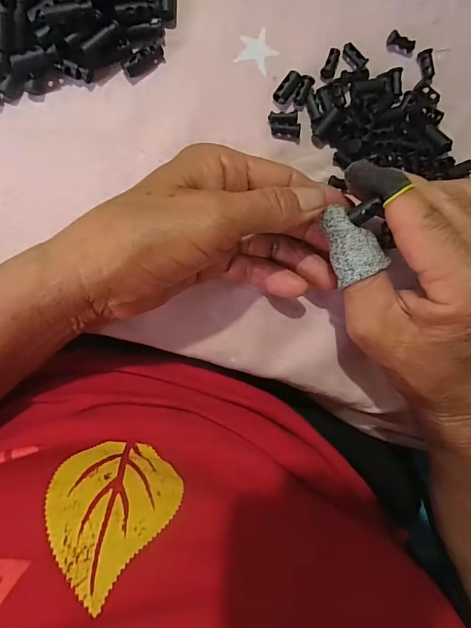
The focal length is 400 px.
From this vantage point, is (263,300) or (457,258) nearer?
(457,258)

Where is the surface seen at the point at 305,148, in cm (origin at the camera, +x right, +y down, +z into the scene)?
(4.2, -10.0, 23.1)

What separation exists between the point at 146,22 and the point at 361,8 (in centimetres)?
13.0

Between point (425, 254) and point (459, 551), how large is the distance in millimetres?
198

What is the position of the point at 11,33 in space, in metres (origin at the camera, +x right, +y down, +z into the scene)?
(-0.117, -0.146, 0.191)

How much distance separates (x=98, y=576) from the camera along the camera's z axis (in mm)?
139

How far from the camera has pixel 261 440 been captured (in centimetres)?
24.6

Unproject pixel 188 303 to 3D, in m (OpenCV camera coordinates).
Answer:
(-0.027, -0.007, 0.232)

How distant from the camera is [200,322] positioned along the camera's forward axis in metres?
0.234

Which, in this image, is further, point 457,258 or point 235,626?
point 457,258

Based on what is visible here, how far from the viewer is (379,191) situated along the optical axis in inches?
7.30

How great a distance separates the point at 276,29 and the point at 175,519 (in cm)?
25.8

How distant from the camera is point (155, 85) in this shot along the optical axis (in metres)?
0.216

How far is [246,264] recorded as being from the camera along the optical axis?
0.729ft

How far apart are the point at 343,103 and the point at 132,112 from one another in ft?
0.409

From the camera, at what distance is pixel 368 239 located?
19.1 centimetres

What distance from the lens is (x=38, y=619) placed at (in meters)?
0.130

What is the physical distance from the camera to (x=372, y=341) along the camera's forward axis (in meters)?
0.199

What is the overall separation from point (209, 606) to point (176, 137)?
0.709ft

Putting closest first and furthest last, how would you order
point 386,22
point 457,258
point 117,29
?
point 457,258 < point 117,29 < point 386,22

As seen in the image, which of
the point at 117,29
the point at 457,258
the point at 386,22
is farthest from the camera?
the point at 386,22

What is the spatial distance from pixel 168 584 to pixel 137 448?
0.208ft

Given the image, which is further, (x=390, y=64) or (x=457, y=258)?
(x=390, y=64)
